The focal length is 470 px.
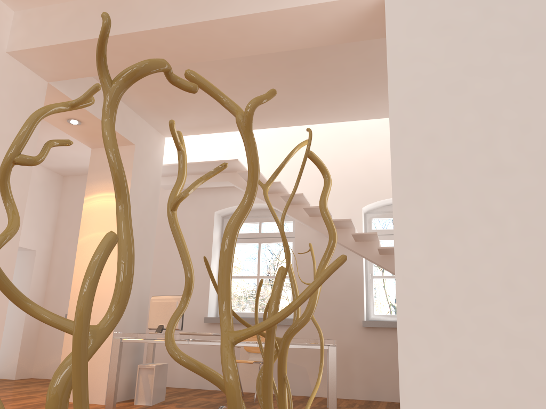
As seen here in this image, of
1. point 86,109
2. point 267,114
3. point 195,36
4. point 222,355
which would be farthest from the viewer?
point 267,114

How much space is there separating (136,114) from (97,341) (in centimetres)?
583

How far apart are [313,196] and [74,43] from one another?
4115 mm

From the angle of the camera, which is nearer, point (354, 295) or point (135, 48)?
point (135, 48)

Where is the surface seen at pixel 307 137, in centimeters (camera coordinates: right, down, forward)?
(54, -105, 737)

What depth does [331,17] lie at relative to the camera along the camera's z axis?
341cm

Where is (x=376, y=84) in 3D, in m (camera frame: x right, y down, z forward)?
(1.10, -1.28, 5.06)

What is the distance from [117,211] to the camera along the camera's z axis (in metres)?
0.48

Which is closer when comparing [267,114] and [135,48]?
[135,48]

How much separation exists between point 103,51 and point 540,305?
443 millimetres

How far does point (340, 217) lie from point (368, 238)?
3.52 ft

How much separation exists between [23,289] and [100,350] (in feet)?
10.4

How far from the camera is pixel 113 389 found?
4.64 metres

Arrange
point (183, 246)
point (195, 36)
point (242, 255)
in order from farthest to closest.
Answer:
point (242, 255) → point (195, 36) → point (183, 246)

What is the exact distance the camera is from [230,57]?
393 cm

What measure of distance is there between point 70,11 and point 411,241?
432 cm

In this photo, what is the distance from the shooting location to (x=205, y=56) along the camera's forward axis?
3.93 meters

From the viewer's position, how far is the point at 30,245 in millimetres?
7608

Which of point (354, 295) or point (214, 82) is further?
point (354, 295)

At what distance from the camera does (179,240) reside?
2.03ft

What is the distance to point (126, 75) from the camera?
501 mm

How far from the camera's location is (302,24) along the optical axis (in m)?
3.50

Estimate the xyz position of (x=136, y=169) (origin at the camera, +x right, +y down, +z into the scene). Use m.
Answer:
(-1.69, -0.43, 5.86)
